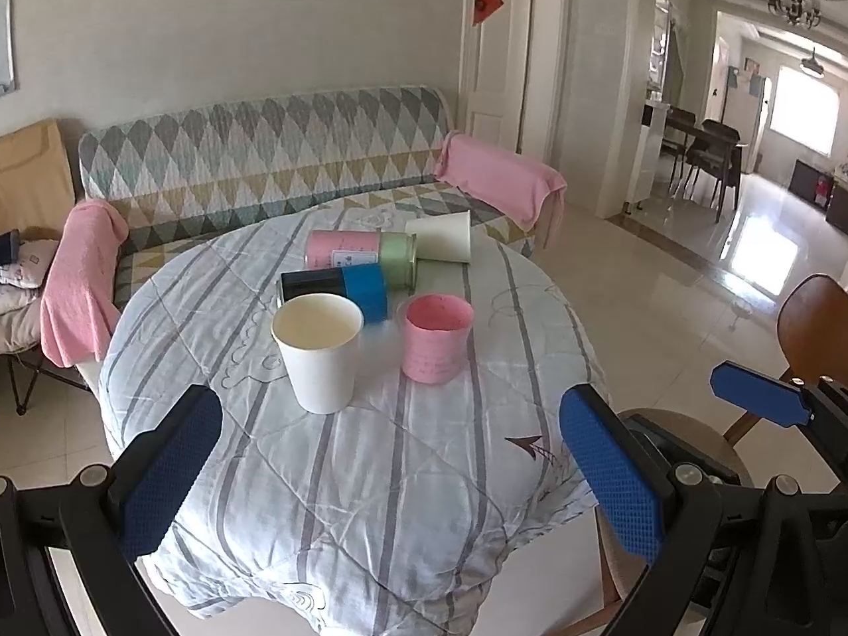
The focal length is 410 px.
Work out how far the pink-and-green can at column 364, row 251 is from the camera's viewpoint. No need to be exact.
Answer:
475mm
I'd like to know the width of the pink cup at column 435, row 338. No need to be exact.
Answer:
57mm
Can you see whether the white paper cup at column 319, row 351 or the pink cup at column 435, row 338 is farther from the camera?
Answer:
the pink cup
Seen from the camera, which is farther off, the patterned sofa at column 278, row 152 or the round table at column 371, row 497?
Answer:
the patterned sofa
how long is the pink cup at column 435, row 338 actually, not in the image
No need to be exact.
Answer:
84mm
